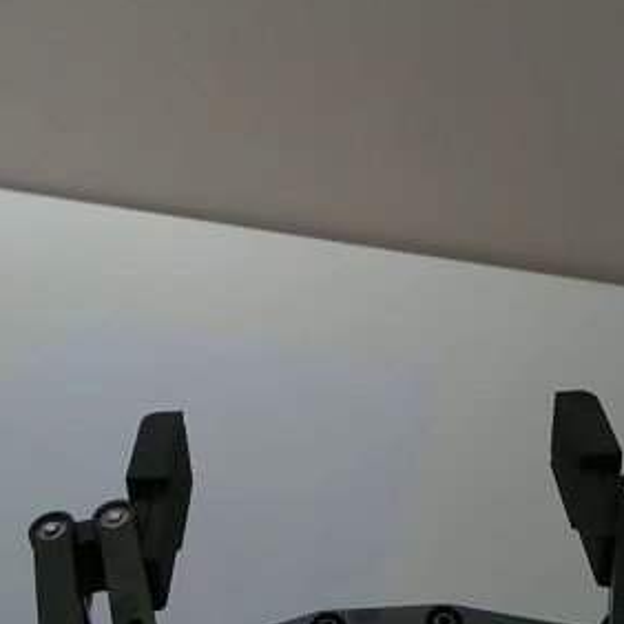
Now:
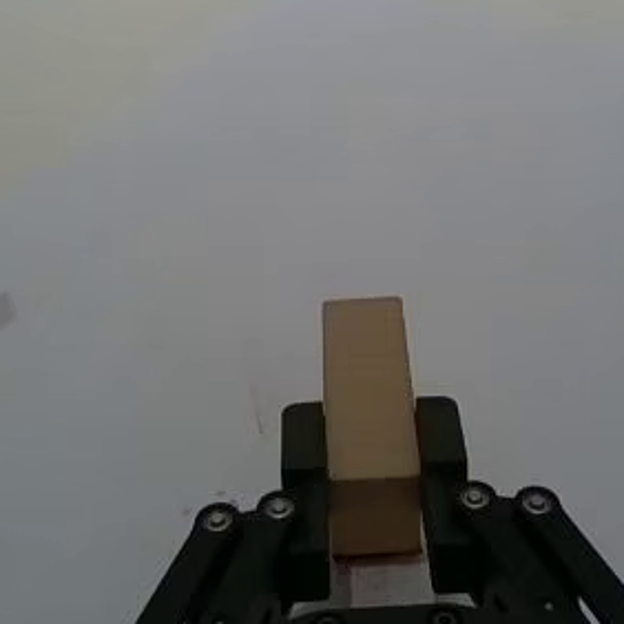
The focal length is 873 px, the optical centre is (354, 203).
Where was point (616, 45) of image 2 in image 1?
[317, 343]
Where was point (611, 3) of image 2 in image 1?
[314, 310]
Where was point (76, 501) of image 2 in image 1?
out of view
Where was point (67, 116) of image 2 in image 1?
out of view
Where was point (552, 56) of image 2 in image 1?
[271, 357]
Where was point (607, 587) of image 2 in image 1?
on the gripper
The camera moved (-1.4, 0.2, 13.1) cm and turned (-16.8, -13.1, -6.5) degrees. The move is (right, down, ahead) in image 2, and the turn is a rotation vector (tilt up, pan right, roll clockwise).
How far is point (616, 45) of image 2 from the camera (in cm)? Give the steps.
In image 1: (317, 343)
Lens distortion: small
Corrected for the turn = (317, 343) rotated by (16.8, 13.1, 6.5) degrees = (518, 91)
Parallax in x = 518 − 616 = -98 px
Pixels from centre = 518 − 354 = 164 px
Depth = (focal length × move right − pixels from centre × move ahead) / parallax = (873 × (-1.4) − 164 × 13.1) / (-98) = (-1222.2 − 2148.4) / (-98) = -3370.6 / (-98) = 34.4 cm
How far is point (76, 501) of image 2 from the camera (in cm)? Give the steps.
In image 1: out of view, so can't triangulate
Depth ≈ 20.5 cm
